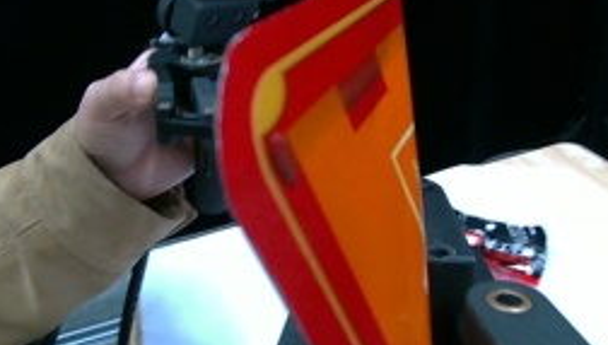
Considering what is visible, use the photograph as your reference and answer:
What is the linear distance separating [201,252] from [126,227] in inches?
7.25

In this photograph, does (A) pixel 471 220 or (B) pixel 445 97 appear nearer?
(A) pixel 471 220

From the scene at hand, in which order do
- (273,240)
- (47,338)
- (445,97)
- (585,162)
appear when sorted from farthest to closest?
1. (445,97)
2. (585,162)
3. (47,338)
4. (273,240)

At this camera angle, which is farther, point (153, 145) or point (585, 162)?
point (585, 162)

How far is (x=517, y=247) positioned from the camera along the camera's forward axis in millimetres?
487

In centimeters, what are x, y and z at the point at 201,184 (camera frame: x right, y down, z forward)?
(-6.8, 0.8, 35.8)

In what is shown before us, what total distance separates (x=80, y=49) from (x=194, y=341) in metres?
0.80

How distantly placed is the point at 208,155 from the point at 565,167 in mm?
467

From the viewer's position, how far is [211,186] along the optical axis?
0.36m

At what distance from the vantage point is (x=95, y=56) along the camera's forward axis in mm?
1080

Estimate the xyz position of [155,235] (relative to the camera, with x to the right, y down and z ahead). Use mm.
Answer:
(-110, 47, 401)

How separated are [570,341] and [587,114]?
5.424 ft

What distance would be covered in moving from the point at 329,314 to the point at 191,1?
26.2 cm

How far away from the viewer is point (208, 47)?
301mm

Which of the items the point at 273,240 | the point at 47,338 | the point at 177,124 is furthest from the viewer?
the point at 47,338

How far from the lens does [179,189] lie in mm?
403

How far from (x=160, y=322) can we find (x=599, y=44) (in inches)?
54.12

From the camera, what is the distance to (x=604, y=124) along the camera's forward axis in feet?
4.79

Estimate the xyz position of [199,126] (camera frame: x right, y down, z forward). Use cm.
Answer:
(-5.3, -2.3, 27.3)

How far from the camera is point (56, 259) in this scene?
383 millimetres

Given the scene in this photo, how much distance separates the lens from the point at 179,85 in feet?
0.98

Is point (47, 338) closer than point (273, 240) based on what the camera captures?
No

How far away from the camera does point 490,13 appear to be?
1.35 metres
